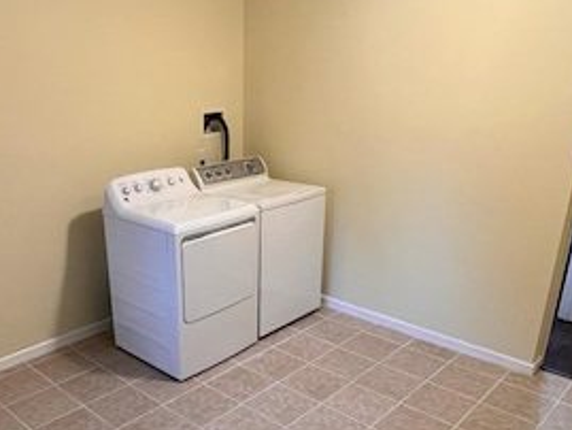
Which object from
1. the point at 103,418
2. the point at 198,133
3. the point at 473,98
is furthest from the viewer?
the point at 198,133

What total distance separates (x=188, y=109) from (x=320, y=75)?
88 centimetres

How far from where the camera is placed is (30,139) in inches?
110

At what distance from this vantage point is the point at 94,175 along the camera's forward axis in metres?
3.15

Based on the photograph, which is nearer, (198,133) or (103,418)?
(103,418)

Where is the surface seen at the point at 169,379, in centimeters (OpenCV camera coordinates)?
(-67, 93, 283)

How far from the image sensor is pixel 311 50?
3.61m

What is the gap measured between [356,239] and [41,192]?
1.97 m

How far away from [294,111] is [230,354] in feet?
5.55

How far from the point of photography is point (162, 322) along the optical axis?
279 centimetres

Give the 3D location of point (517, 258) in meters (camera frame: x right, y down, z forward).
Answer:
(1.19, 0.26, 3.01)

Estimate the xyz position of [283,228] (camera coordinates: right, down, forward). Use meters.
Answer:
(-0.04, 0.11, 3.32)

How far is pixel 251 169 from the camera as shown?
377cm

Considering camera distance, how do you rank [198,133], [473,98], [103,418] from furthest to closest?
[198,133] > [473,98] > [103,418]

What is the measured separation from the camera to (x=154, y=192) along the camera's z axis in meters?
3.09

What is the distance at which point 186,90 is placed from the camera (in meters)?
3.62

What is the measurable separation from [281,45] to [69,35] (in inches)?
55.2

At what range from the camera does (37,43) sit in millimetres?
2769

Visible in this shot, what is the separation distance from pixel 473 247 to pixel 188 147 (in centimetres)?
191

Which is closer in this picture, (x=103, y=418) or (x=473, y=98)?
(x=103, y=418)

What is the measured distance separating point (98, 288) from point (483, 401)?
230cm

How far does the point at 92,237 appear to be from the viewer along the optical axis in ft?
10.4

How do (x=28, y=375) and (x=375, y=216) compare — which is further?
(x=375, y=216)
